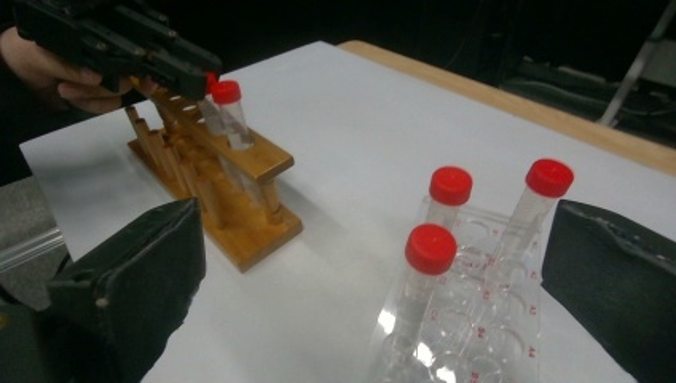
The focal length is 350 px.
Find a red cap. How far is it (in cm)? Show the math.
Location: (431, 244)
Edges: (407, 241), (454, 257)
Apparent size = sqrt((454 - 407)^2 + (257 - 241)^2) = 50 px
Physical size ≈ 2.0 cm
Distance from the camera = focal length * physical size / apparent size = 350 * 2.0 / 50 = 14.0 cm
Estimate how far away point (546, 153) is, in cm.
40.4
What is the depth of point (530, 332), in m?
0.177
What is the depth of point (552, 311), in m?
0.257
